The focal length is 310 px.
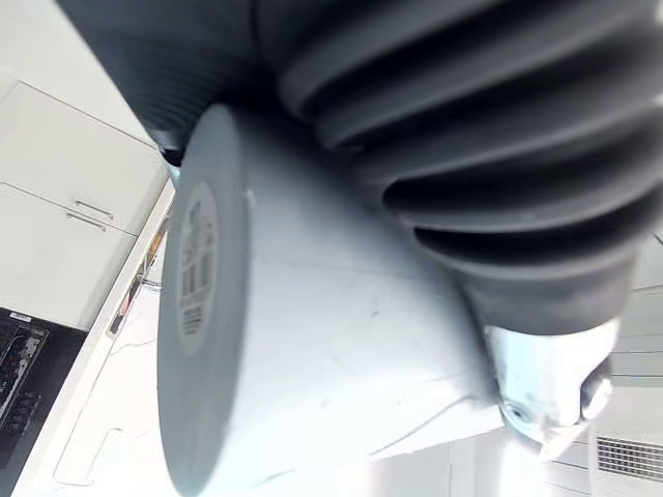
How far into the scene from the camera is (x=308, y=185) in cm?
6.6

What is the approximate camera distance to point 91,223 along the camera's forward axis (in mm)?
1176

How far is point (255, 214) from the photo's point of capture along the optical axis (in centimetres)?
6.0

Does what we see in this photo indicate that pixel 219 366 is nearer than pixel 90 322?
Yes

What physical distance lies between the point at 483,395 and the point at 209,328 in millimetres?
73

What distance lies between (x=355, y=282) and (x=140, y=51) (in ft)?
0.212

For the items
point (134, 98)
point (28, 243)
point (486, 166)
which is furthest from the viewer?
point (28, 243)

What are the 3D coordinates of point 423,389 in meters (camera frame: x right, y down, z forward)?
(0.021, 0.033, 0.079)

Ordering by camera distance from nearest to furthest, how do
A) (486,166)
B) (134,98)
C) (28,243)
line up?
(486,166) → (134,98) → (28,243)

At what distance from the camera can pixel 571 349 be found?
7.0 cm

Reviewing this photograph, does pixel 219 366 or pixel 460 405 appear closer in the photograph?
pixel 219 366

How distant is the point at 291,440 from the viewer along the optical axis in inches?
2.52

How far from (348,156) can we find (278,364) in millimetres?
46

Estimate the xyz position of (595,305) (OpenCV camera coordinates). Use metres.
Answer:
(0.052, 0.010, 0.065)

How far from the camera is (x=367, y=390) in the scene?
0.071 metres

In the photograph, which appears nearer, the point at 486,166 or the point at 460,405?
the point at 486,166

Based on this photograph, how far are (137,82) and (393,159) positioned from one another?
0.199 feet

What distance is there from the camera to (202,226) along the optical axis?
2.96 inches

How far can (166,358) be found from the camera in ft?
0.298

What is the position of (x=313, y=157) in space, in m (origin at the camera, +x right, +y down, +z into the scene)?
(-0.006, -0.022, 0.068)

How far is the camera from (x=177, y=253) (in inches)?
3.55

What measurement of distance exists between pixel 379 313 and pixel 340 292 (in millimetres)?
11

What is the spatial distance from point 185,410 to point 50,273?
141.7cm
